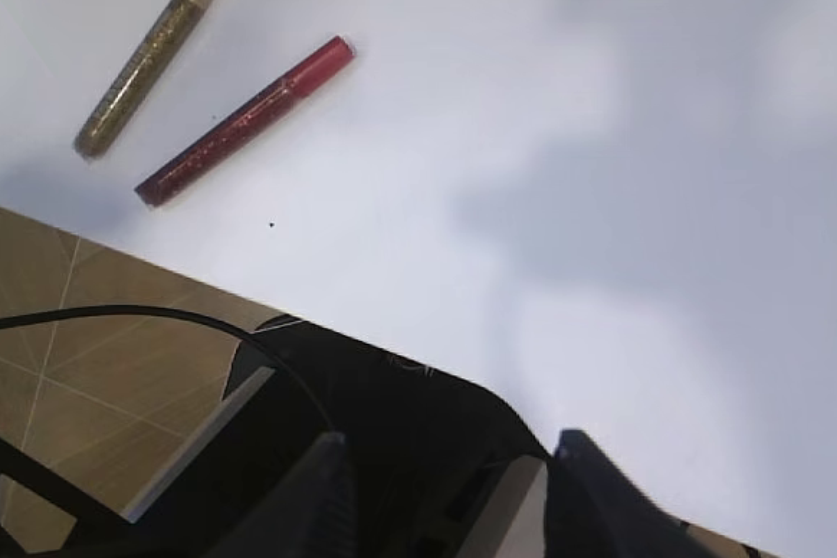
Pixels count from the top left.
**Question:** my fingertips and the gold pen at pixel (180, 17), less than 17 cm apart? Return a boolean.
**Answer:** false

**Question:** How far forward must the end effector still travel before its fingertips come level with the red pen at pixel (295, 85)?
**Answer:** about 25.3 cm

**Question:** How far across, left or right, is the red pen at pixel (295, 85) from the jaws?
**Answer:** left by 6.7 cm

